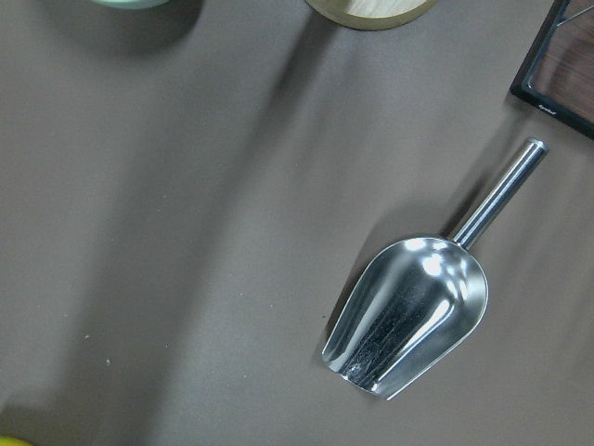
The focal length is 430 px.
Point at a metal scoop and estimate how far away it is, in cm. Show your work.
Position in the image: (418, 299)
Opposite edges: (421, 236), (483, 312)
Size in pixels = √((483 - 421)² + (312 - 236)²) = 98 px
True size ≈ 7.8 cm
Distance from the camera = focal length · true size / size in pixels = 430 · 7.8 / 98 = 34.2 cm
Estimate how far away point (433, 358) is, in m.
0.35
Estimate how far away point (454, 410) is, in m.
0.38
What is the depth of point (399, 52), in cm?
35.4
